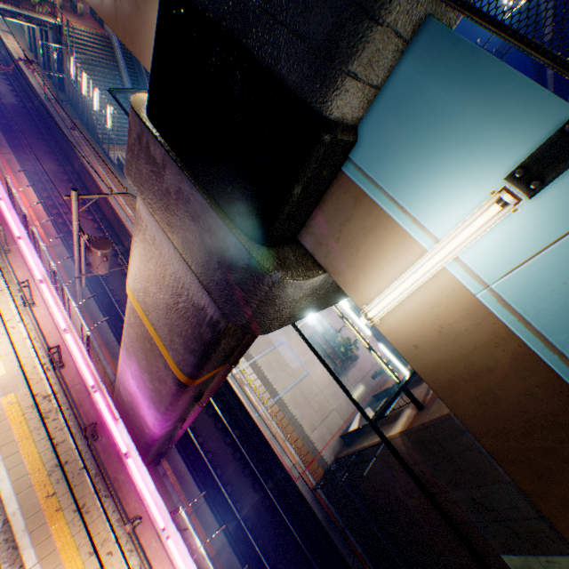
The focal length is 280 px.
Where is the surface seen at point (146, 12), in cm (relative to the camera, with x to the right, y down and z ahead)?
(-238, -470, 490)

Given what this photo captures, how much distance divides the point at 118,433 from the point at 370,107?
10456mm

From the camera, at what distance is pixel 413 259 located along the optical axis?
3.07m

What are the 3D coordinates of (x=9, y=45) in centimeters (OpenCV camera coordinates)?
(-2985, -2589, 3086)

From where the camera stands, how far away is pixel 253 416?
1778 cm

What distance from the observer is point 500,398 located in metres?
2.88

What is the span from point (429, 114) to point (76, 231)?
40.9ft

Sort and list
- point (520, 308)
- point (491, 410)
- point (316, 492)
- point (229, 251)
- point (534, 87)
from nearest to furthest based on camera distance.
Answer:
point (534, 87) → point (520, 308) → point (491, 410) → point (229, 251) → point (316, 492)

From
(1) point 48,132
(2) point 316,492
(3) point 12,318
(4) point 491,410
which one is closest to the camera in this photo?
(4) point 491,410

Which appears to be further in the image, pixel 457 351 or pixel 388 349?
pixel 388 349

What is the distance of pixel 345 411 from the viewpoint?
21000 mm

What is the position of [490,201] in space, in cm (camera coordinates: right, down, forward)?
(177, -71, 244)

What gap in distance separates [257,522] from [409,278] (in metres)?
18.3

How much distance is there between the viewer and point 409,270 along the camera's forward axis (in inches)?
121

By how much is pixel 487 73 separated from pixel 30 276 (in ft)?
43.9

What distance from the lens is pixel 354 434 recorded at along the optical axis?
61.4ft

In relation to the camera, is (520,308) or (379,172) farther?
(379,172)

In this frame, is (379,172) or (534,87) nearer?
(534,87)

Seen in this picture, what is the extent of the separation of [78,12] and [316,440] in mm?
44244

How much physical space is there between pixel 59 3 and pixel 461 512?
49424 mm

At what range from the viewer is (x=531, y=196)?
2266 mm

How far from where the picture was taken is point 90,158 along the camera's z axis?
83.9 feet

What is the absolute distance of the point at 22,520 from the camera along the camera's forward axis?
7.33m
